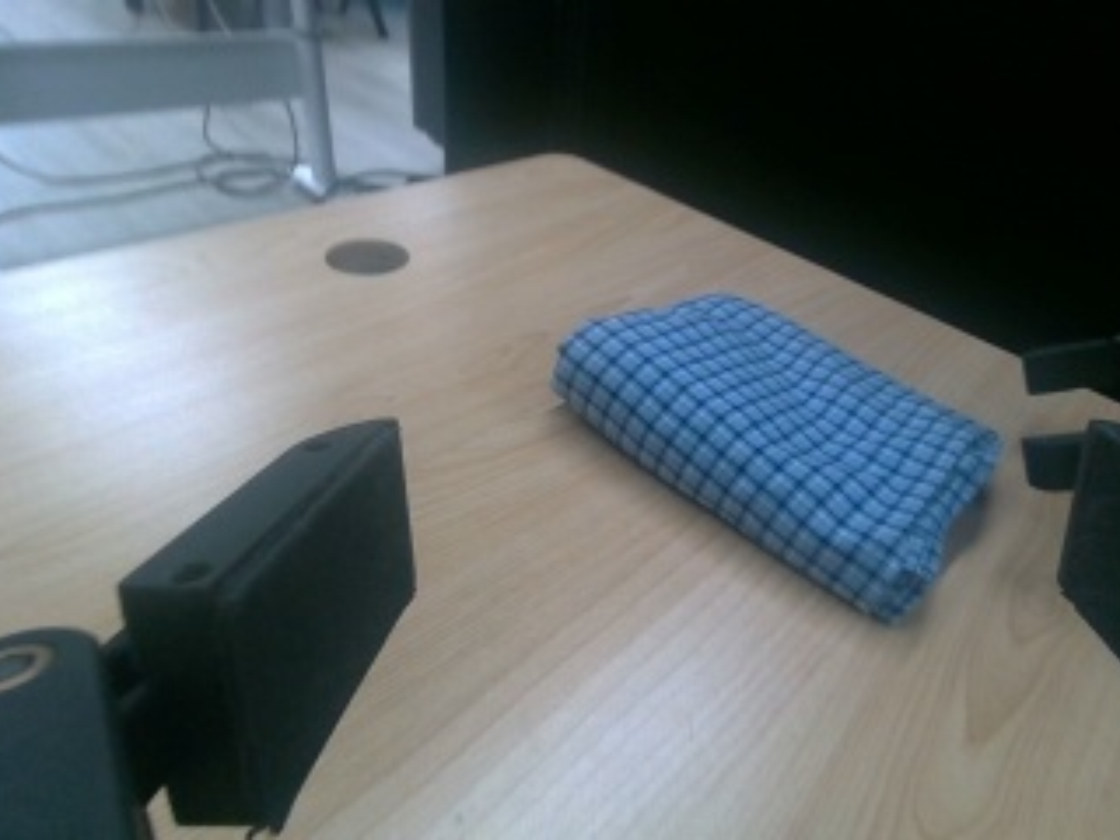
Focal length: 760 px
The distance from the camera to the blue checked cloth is 32.8 centimetres.
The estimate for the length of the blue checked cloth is 18.2 centimetres.
